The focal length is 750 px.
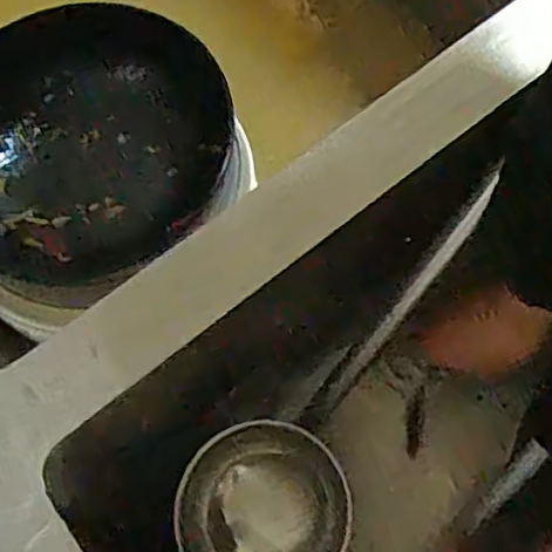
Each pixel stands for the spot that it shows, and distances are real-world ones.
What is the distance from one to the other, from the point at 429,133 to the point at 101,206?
0.267 m

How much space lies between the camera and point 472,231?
477mm

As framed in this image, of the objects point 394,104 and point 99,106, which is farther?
point 99,106

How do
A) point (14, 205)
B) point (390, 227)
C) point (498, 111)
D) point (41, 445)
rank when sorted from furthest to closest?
point (14, 205) > point (390, 227) > point (498, 111) > point (41, 445)

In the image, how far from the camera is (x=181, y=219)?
572 millimetres

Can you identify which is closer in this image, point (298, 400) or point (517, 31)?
point (517, 31)

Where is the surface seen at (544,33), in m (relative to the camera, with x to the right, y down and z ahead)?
(0.166, -0.150, 0.444)

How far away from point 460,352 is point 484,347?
18mm

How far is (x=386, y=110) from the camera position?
442 mm

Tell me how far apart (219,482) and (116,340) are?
159 millimetres

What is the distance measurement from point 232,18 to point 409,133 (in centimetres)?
36.1

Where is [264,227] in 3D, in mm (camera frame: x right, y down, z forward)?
(-6, -27, 423)

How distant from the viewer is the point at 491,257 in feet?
1.579

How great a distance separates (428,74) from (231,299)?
0.182 metres

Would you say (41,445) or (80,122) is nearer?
(41,445)

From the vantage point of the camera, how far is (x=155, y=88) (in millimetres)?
563

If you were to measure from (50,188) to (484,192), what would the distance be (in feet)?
1.050

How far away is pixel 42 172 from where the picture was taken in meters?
0.574

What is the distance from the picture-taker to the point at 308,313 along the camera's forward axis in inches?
19.77

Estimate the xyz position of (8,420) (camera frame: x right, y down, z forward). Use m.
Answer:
(-0.135, 0.073, 0.398)

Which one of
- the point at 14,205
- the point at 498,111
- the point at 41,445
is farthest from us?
the point at 14,205

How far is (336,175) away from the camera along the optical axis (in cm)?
43.1

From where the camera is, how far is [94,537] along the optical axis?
0.494 metres
